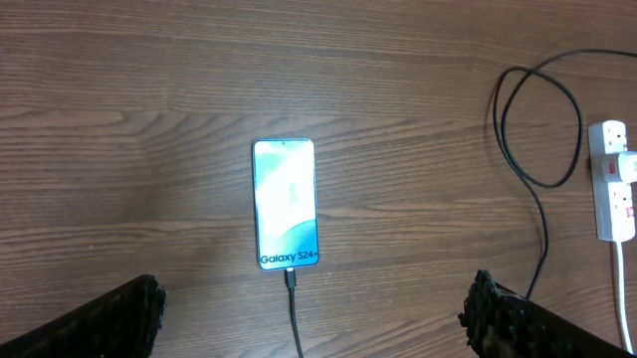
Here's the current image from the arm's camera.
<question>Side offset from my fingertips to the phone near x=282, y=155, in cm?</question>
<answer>Left 5cm.</answer>
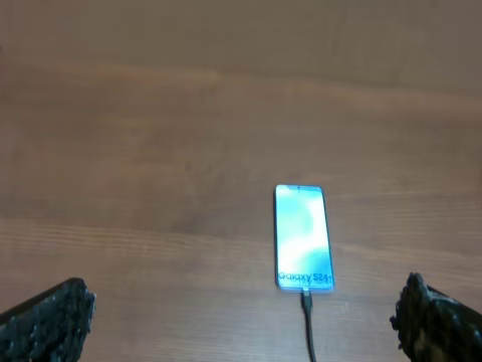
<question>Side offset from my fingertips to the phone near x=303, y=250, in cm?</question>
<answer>Right 7cm.</answer>
